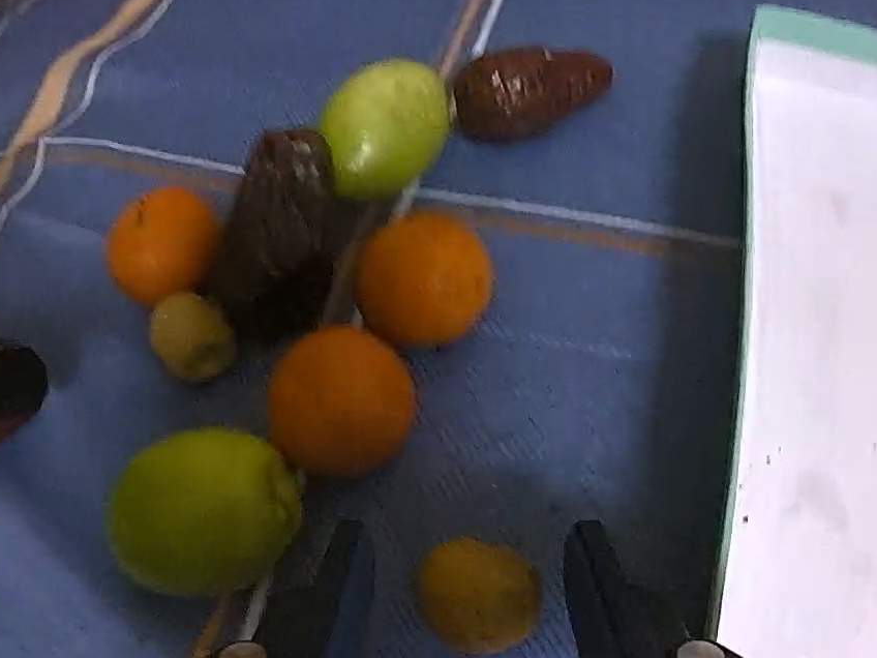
**Question:** From the camera's view, would pushing the small yellow-orange fruit near column 479, row 593 on its left side make it slide toward the small yellowish fruit near column 190, row 335?
**Answer:** no

**Question:** Suppose the camera were aimed squarely at the small yellow-orange fruit near column 479, row 593. Which way, right or left, should it pan to center the small yellowish fruit near column 190, row 335?
**Answer:** left

**Question:** Suppose you tipped the photo onto its side so its top edge faced right. Which of the small yellow-orange fruit near column 479, row 593 or the small yellowish fruit near column 190, row 335 would sit nearer the left edge?
**Answer:** the small yellow-orange fruit

